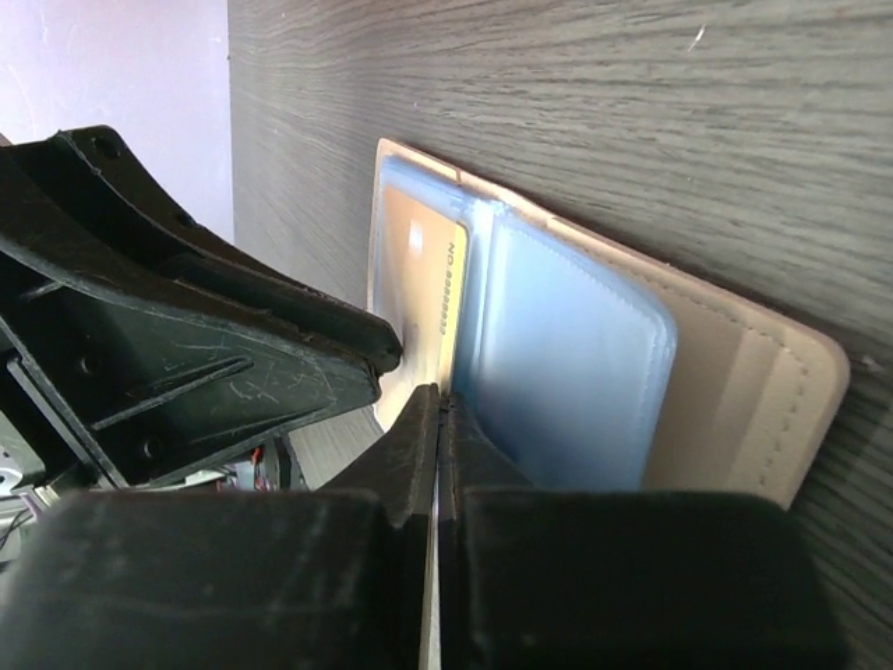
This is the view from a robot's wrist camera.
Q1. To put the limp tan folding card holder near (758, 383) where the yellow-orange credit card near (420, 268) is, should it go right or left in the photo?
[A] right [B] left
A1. [B] left

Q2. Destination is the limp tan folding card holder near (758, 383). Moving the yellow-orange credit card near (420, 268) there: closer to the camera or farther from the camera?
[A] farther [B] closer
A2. [B] closer

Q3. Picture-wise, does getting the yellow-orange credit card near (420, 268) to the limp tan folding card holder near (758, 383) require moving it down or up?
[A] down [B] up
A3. [A] down

